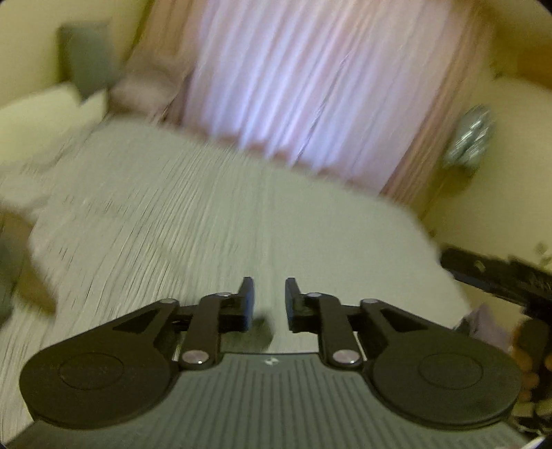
Q1. Can you tell how far the surface at <303, 208> is from the camera (feet)? Round it. Return JSON.
A1. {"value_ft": 4}

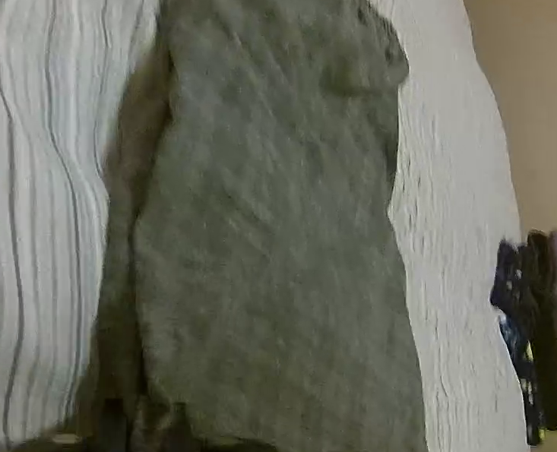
Q2. Can you tell how far the surface at <488, 181> is from the camera (feet)? Round it. Return JSON.
A2. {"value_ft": 3}

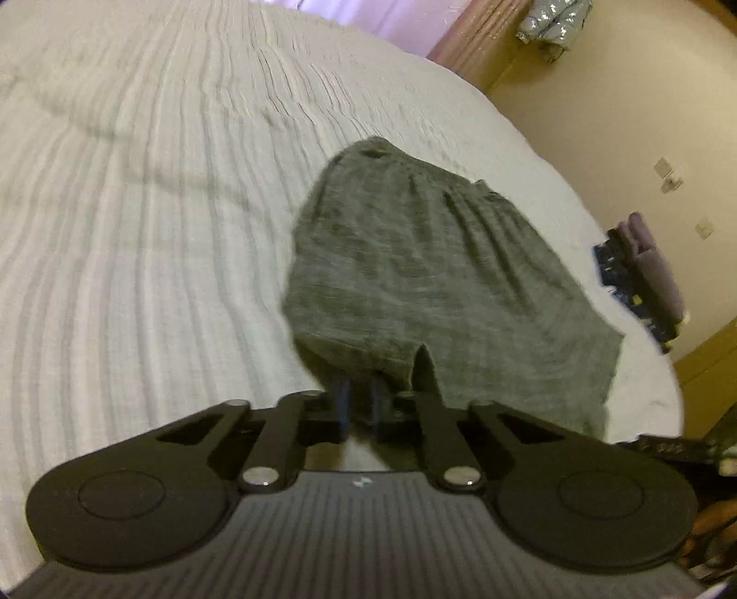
Q3. Can you tell how far the surface at <539, 337> is from the camera (feet)? Round it. Return JSON.
A3. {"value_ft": 1}

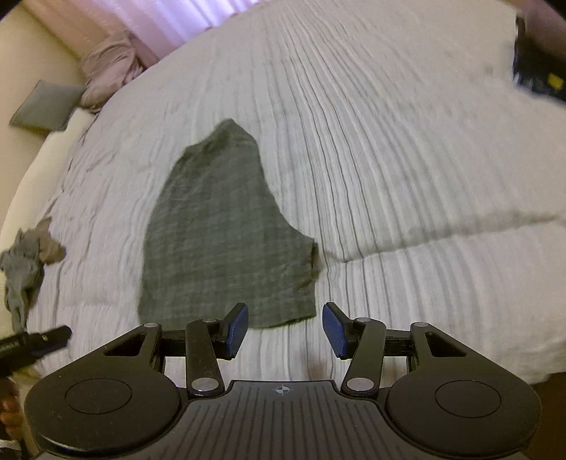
Q4. Can you tell how far the surface at <222, 62> is from the camera (feet)? Round it. Return JSON.
A4. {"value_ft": 2}

